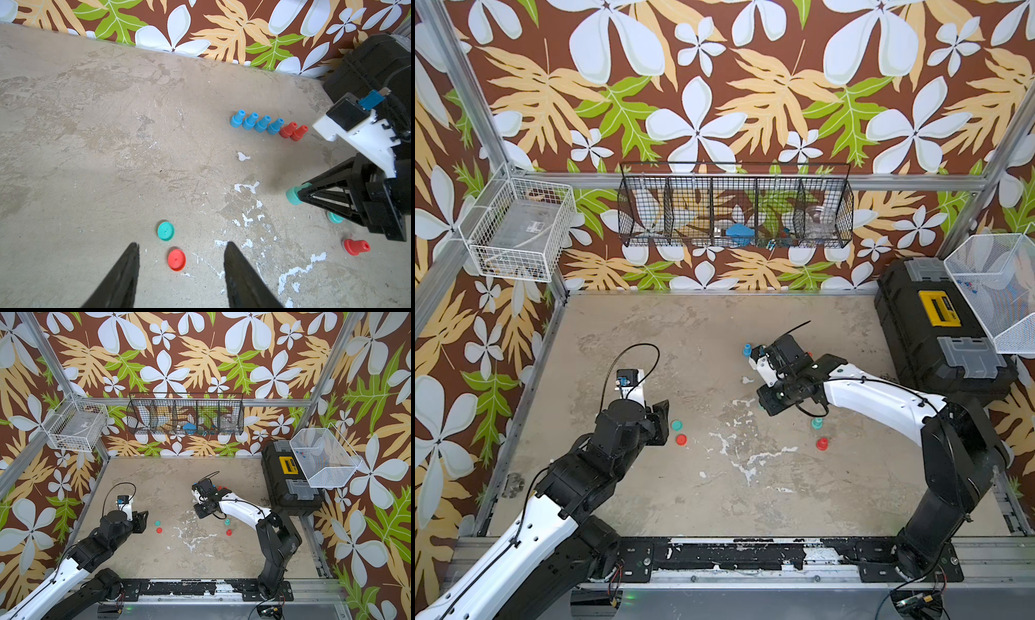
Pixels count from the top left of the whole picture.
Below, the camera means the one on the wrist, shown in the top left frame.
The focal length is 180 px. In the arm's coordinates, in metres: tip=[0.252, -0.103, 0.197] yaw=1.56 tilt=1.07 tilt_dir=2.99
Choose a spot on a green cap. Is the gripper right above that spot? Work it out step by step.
Green cap: pixel (165, 230)
Where the gripper would land: (151, 268)
Offset right in the image ≈ 0.017 m
Offset up in the image ≈ 0.047 m
Image right, in the arm's axes = (cos(yaw), sin(yaw)) = (cos(1.56), sin(1.56)) = (0.011, 1.000)
Image up, in the arm's axes = (-sin(yaw), cos(yaw)) = (-1.000, 0.011)
Move = offset right * image right + offset up * image up = 0.017 * (0.011, 1.000) + 0.047 * (-1.000, 0.011) = (-0.047, 0.018) m
New position = tip + move = (0.252, -0.103) + (-0.047, 0.018) = (0.205, -0.085) m
Distance to move = sqrt((-0.047)^2 + 0.018^2) = 0.050 m
Lined up (within 0.02 m)? 0.050 >= 0.02, so no
